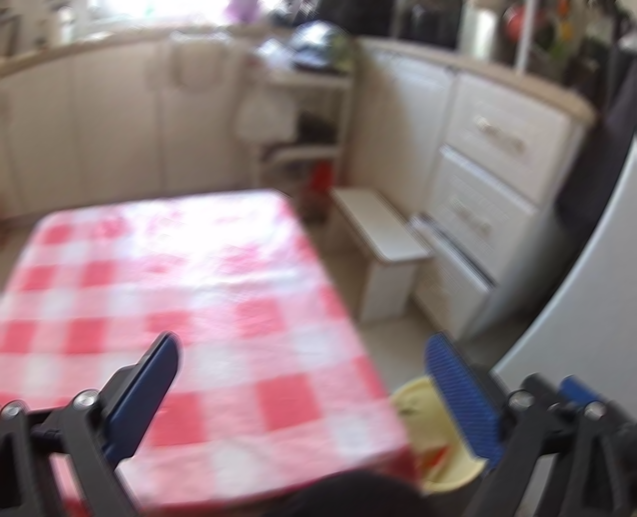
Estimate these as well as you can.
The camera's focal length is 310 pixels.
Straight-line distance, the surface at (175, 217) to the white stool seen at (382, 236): 55.2cm.
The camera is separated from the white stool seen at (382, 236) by 83.8cm.
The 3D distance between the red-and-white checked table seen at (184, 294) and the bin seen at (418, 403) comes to 48.5cm.
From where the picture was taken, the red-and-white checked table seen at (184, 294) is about 35.8cm away.
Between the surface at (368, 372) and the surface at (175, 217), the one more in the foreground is the surface at (368, 372).
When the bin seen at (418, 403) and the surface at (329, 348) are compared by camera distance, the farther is the bin seen at (418, 403).
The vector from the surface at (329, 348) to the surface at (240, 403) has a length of 11.6cm.
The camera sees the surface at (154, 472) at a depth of 18.4cm.
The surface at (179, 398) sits 25.1cm from the camera.
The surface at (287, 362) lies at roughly 30.9cm from the camera.
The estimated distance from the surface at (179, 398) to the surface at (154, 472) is 8.3cm.
